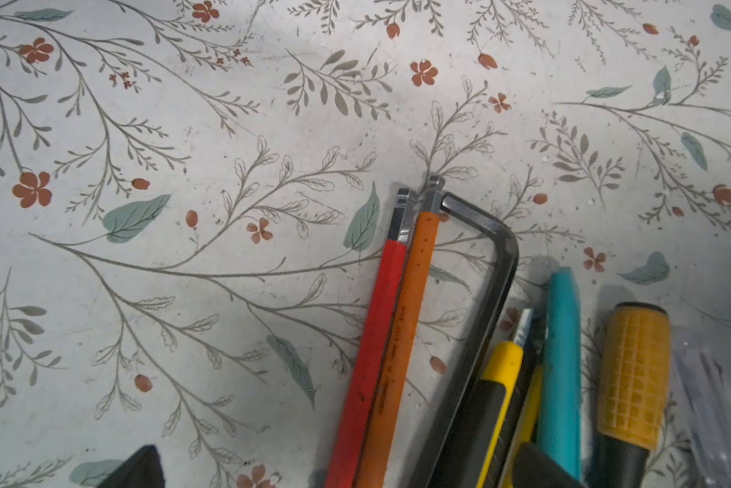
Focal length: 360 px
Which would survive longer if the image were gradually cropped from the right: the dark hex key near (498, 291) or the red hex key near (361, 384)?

The red hex key.

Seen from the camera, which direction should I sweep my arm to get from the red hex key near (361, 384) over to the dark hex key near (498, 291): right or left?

Right.

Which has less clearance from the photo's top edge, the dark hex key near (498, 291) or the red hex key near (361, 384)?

The dark hex key.

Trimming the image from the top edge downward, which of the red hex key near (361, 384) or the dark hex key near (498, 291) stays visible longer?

The red hex key.

